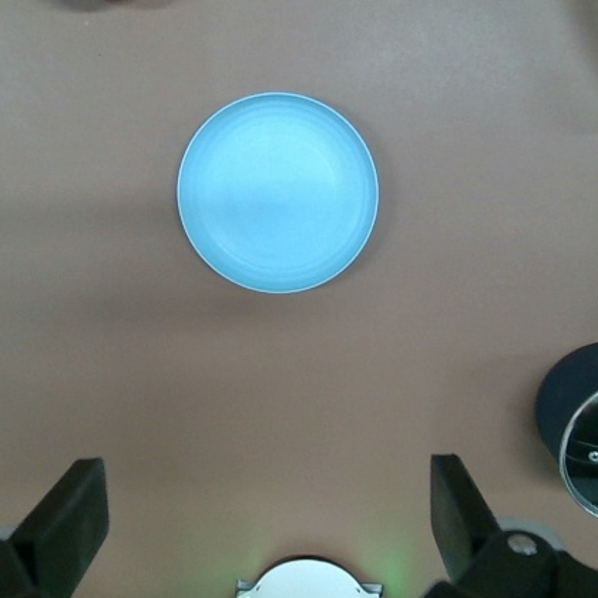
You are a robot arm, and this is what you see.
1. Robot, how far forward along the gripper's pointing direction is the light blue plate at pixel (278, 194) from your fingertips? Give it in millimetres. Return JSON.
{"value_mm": 416}
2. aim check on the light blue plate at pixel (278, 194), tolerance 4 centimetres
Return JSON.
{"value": false}
